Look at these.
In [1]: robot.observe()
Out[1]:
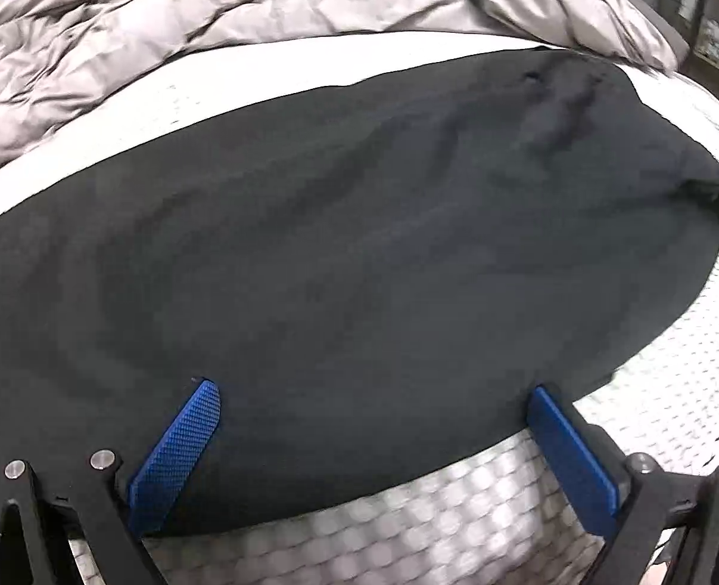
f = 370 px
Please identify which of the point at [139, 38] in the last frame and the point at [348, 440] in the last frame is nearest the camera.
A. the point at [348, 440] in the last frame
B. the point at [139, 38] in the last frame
A.
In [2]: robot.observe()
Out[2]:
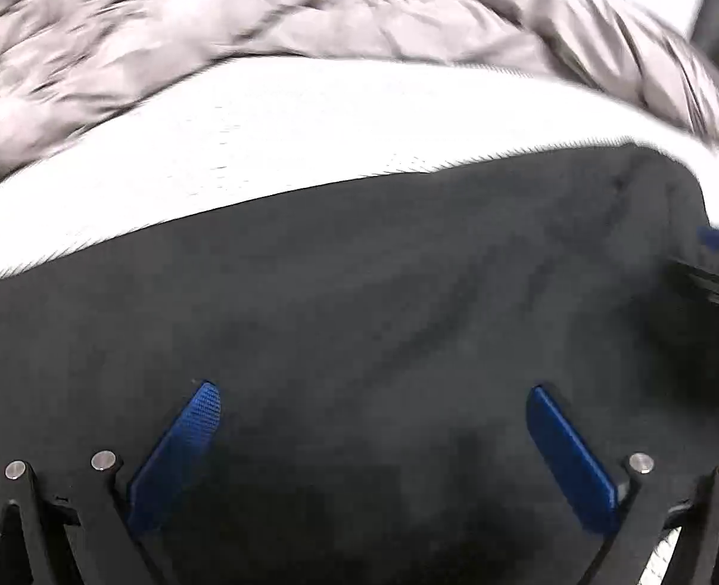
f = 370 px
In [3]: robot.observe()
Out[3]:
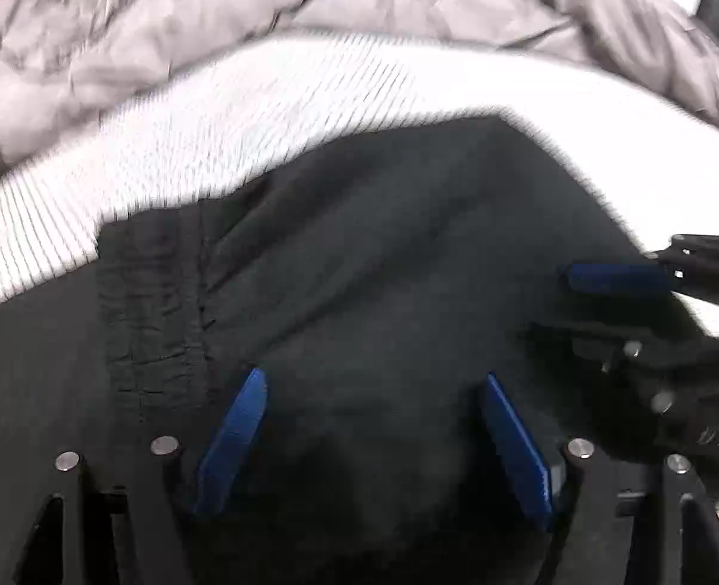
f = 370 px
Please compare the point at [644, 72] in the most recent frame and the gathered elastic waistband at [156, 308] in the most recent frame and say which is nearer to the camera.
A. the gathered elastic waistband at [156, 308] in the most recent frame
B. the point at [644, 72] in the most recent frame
A.
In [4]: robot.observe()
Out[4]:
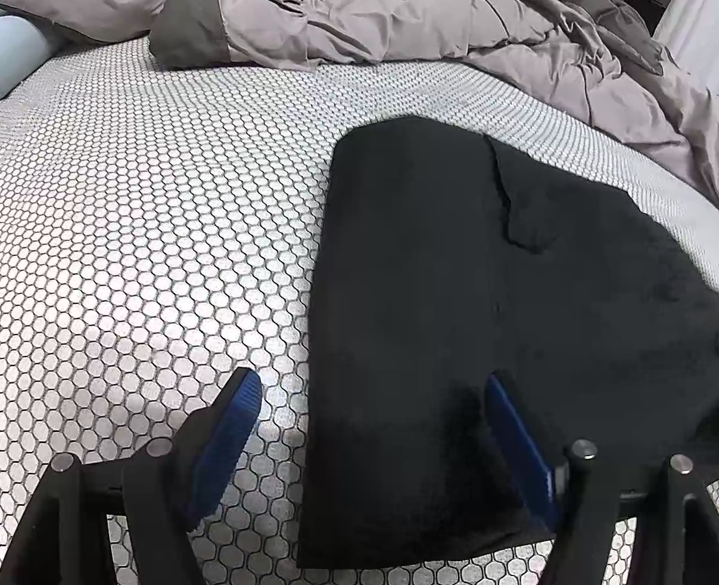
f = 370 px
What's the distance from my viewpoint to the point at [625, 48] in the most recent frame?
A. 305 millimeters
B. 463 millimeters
B.
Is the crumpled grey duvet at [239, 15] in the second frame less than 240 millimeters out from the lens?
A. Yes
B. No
B.
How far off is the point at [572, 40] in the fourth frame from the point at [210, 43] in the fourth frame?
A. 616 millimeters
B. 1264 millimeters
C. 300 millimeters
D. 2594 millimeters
A.
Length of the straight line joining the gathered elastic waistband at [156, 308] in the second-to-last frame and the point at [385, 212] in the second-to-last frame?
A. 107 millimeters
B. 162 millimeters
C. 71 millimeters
A.
